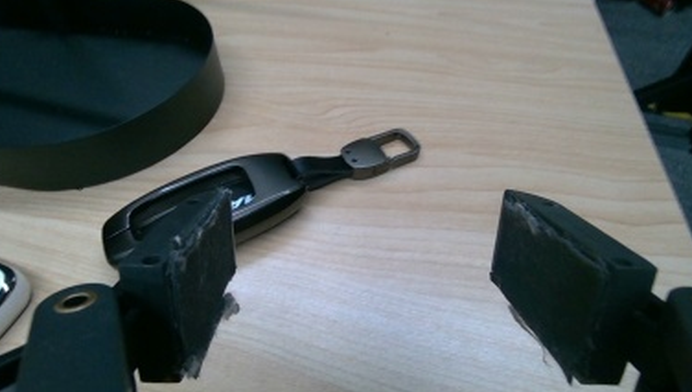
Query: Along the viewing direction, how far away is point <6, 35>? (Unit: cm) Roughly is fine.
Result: 29 cm.
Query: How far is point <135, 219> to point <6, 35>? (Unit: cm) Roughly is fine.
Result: 25 cm.
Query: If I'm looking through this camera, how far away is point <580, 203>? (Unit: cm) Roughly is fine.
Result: 19 cm.
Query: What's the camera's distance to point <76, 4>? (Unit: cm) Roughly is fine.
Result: 28 cm.
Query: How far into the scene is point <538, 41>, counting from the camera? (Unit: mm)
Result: 289 mm.
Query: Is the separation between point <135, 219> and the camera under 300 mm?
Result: Yes.
